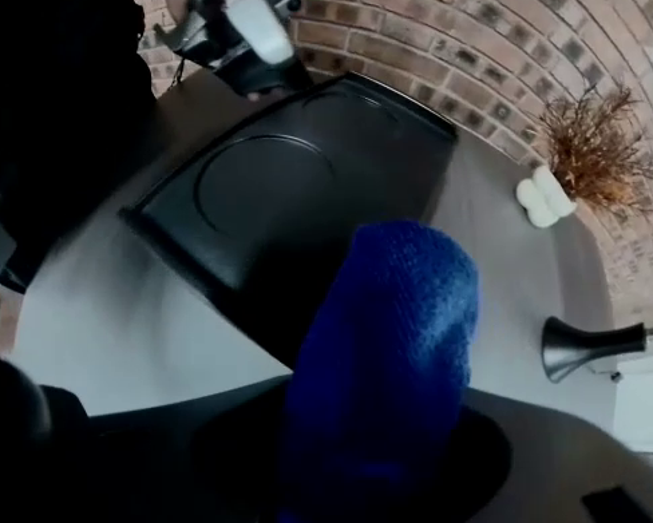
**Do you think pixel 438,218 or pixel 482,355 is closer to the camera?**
Pixel 482,355

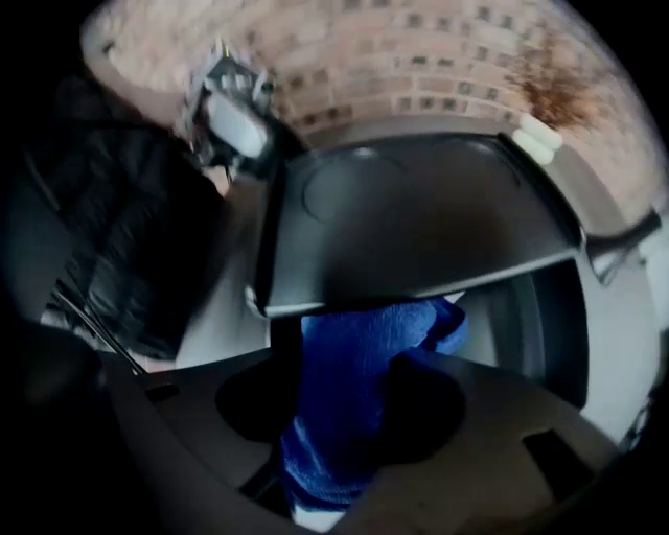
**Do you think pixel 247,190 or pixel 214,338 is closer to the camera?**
Pixel 214,338

